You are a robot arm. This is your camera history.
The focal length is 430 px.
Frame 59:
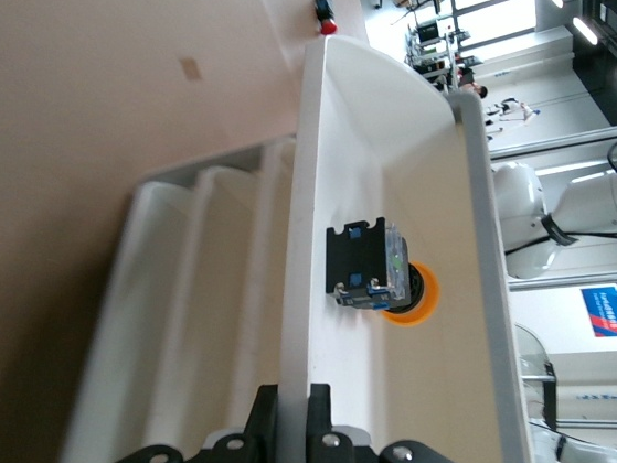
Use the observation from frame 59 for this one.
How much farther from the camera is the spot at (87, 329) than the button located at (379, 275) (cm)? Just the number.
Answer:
10.9
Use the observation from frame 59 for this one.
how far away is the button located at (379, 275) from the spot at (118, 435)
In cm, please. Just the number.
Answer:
22.0
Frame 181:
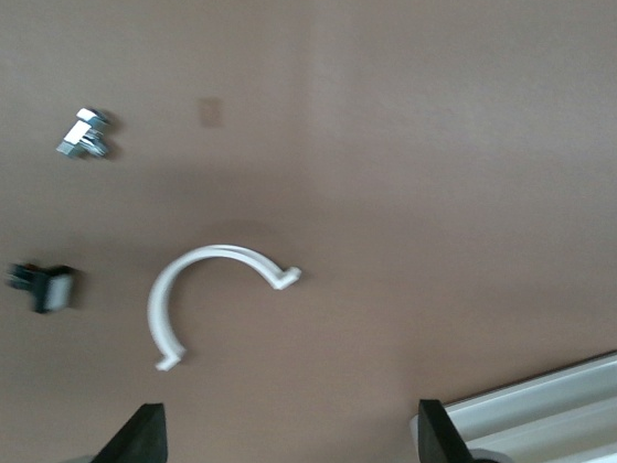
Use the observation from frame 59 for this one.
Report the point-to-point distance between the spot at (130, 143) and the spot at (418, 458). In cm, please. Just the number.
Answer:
36.3
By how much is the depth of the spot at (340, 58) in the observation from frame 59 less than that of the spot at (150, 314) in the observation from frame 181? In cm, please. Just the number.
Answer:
26.4
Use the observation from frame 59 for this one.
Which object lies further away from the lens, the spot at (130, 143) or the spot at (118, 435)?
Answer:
spot at (130, 143)
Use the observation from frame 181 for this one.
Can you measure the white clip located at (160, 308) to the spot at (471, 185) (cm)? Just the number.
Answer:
37.4
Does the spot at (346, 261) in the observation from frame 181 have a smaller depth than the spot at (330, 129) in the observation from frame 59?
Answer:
no
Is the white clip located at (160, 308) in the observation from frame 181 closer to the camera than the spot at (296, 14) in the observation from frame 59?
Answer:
yes
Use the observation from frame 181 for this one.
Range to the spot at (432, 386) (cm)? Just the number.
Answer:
51.0
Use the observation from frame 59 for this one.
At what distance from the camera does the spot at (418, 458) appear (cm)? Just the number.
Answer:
10.5
